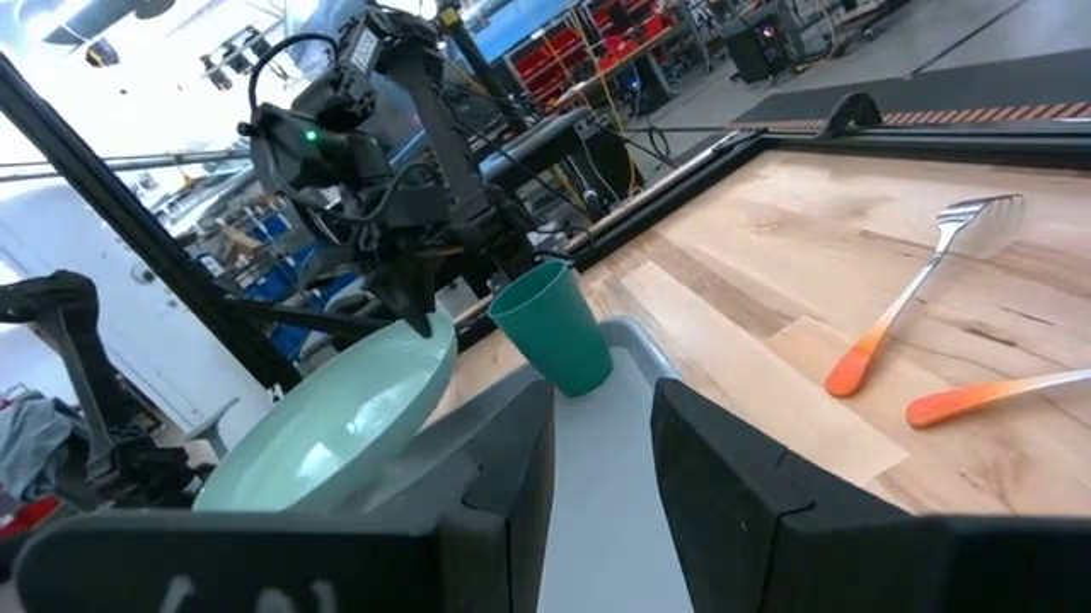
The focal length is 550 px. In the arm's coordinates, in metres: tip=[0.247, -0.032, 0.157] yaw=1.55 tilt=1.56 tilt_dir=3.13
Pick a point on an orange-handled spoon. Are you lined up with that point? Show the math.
Orange-handled spoon: pixel (960, 401)
Spot straight below the gripper: below the image
Offset right in the image ≈ 0.115 m
Offset up in the image ≈ 0.139 m
Image right, in the arm's axes = (cos(yaw), sin(yaw)) = (cos(1.55), sin(1.55)) = (0.021, 1.000)
Image up, in the arm's axes = (-sin(yaw), cos(yaw)) = (-1.000, 0.021)
Move = offset right * image right + offset up * image up = 0.115 * (0.021, 1.000) + 0.139 * (-1.000, 0.021) = (-0.137, 0.118) m
Target = tip + move = (0.247, -0.032) + (-0.137, 0.118) = (0.110, 0.086) m
Length of the move = sqrt((-0.137)^2 + 0.118^2) = 0.181 m
Lined up (within 0.02 m)? 0.181 >= 0.02, so no
